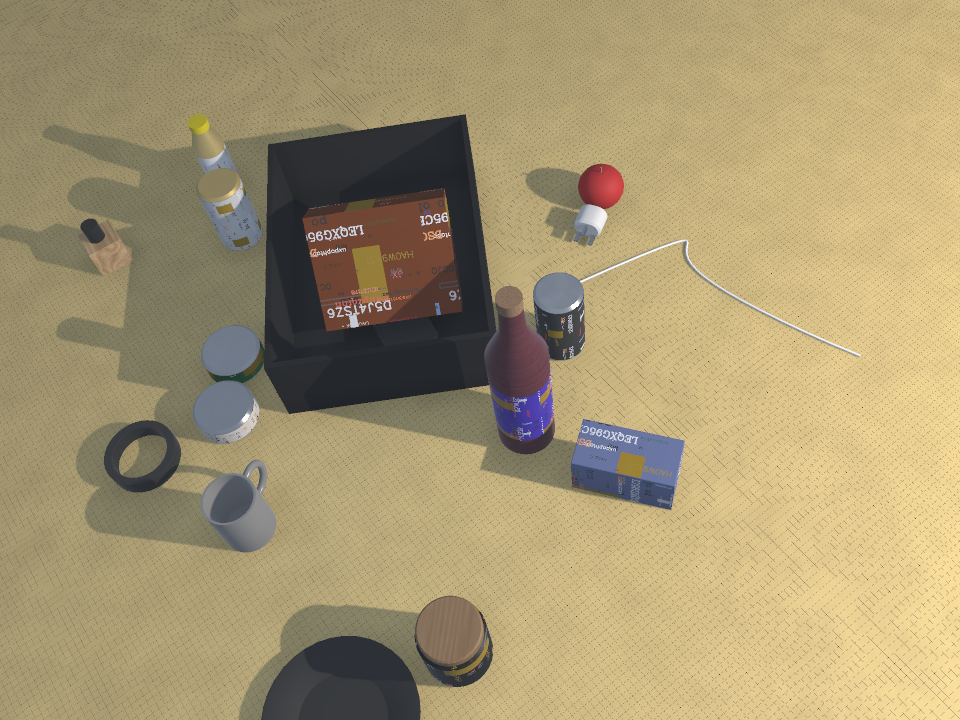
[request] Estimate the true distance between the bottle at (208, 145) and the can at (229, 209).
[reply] It's about 0.13 meters.
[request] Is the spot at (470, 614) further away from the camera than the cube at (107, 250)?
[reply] no
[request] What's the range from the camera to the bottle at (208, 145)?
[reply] Maybe 1.50 meters.
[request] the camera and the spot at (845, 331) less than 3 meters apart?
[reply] yes
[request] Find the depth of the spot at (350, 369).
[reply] Estimated at 1.28 meters.
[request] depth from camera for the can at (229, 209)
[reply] About 1.44 meters.
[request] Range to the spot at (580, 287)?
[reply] 1.27 meters.
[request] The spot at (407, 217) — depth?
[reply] Depth: 1.32 meters.
